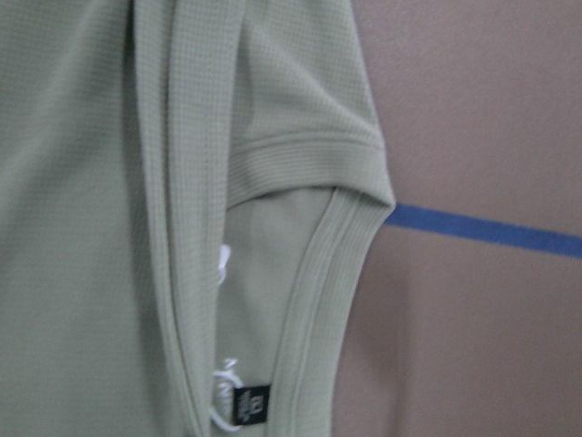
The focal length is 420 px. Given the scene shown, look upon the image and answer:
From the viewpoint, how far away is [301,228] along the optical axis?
177 mm

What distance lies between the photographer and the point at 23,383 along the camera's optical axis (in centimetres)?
16.1

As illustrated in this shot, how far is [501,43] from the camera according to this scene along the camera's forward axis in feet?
0.627

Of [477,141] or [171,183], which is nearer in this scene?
[171,183]

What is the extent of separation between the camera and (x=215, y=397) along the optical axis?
16.9cm

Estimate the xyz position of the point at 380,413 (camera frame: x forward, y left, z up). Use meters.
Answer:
(0.183, -0.039, -0.084)

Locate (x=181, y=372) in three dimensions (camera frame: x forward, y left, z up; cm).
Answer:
(16.5, 4.3, -6.0)

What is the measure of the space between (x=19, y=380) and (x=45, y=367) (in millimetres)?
10

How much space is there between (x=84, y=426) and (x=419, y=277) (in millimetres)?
149

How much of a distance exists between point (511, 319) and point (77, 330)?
186 mm

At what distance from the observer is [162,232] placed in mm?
164

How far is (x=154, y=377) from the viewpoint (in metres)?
0.168

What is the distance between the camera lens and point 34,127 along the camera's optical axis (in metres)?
0.161

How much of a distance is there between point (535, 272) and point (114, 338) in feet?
0.609

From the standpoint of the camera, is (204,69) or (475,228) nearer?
(204,69)

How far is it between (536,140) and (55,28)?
0.210 meters

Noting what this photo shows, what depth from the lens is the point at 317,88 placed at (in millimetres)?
178

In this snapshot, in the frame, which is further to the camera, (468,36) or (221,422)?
(468,36)

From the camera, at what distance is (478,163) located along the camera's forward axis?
0.626ft

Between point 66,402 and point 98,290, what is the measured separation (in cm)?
4.4

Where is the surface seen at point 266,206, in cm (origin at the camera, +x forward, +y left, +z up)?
(17.4, 1.0, 0.5)
